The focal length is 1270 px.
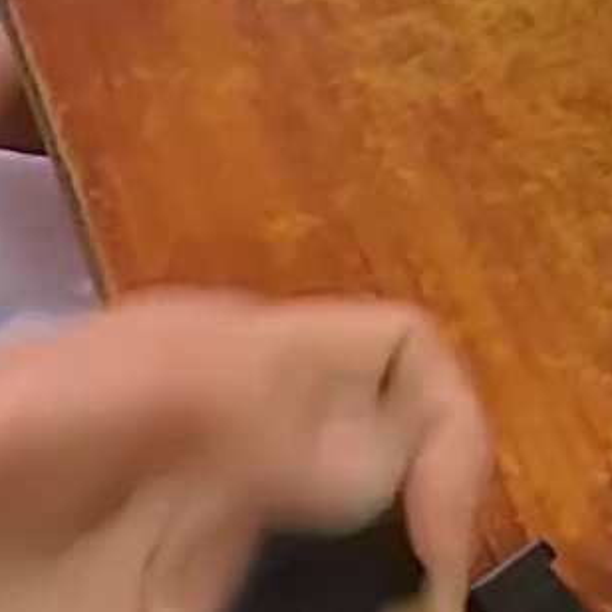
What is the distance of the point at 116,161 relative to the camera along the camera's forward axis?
0.287m

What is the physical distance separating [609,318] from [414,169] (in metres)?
0.055

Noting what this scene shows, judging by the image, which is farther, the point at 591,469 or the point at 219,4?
the point at 219,4

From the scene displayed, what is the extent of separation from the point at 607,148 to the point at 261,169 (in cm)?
7.9

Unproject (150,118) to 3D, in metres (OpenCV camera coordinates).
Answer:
(-0.035, -0.043, 0.292)

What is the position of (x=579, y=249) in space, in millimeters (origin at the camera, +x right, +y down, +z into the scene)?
(61, -13, 283)

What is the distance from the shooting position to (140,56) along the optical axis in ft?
0.976

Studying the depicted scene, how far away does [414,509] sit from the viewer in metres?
0.189

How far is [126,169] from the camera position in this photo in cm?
28.7

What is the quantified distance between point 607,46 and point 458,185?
5.2 cm

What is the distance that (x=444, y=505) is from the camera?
0.624ft

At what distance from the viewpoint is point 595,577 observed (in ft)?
0.836

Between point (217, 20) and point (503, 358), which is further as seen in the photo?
point (217, 20)

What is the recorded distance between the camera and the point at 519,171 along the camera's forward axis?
29.0 centimetres

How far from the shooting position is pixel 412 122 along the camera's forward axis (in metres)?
0.295

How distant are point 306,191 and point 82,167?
0.051 metres

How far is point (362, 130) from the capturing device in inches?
11.53

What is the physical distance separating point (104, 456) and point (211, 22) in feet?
0.521

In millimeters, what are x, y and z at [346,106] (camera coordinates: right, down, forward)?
(9, -46, 295)
